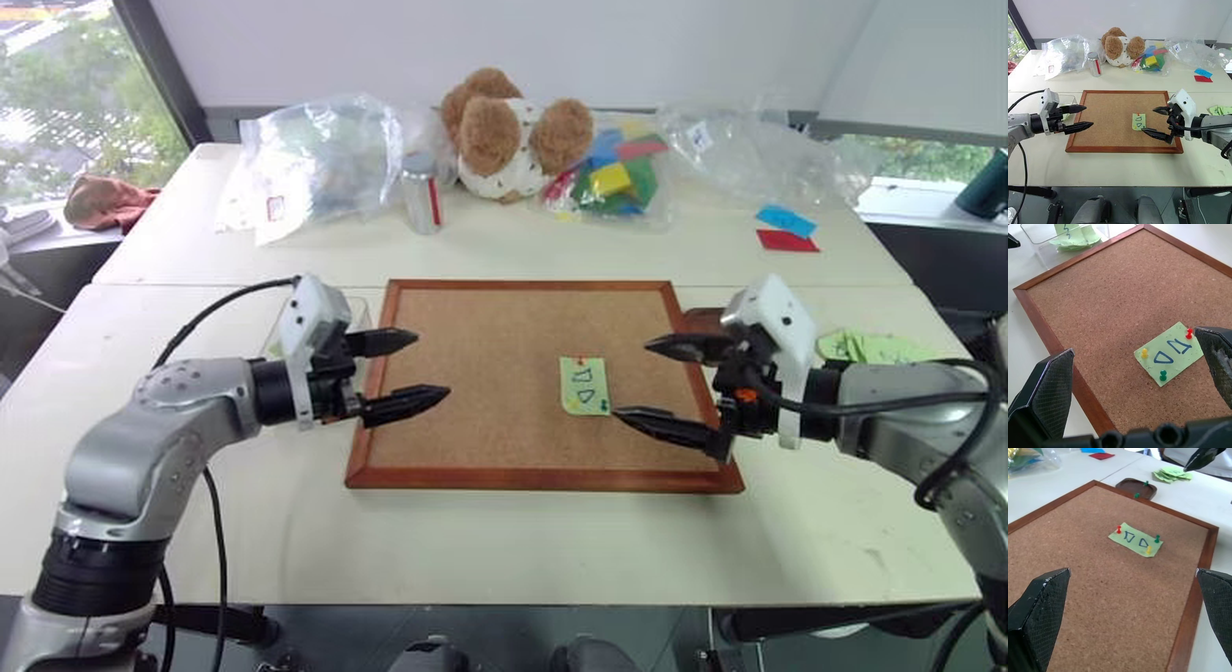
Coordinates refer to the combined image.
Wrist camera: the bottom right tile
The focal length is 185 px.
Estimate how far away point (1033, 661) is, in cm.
6.3
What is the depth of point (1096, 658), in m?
0.168
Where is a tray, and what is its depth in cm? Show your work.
Position in the image: (1137, 488)
Edges: (1120, 481), (1155, 494)
Size in the image = √((1155 − 1120)² + (494 − 481)²) = 37 px
Physical size ≈ 9.0 cm
Distance from the camera = focal length × physical size ÷ size in the image = 185 × 9.0 ÷ 37 = 45.0 cm
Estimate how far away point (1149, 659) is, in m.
0.174
